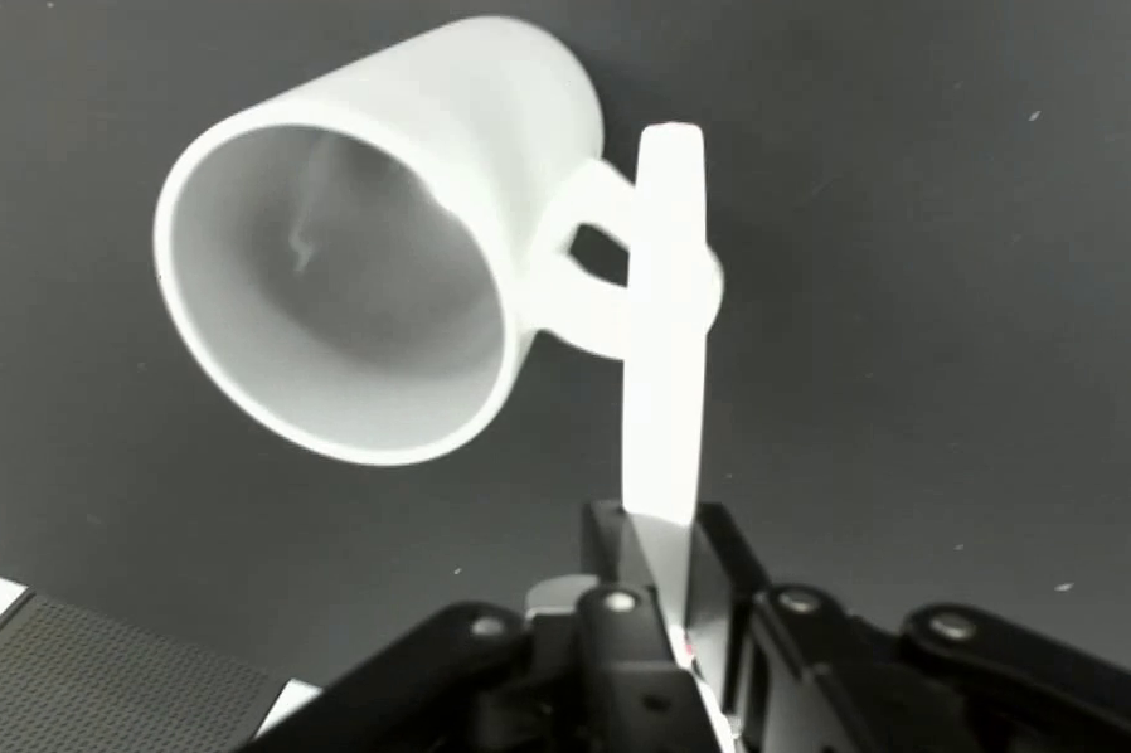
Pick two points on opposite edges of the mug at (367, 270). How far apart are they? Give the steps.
Actual size ≈ 12.5 cm
Opposite edges: (189, 348), (611, 166)
Size in pixels = √((611 − 189)² + (348 − 166)²) = 460 px
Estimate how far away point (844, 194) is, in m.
0.281
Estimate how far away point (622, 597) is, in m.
0.129
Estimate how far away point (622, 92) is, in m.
0.282
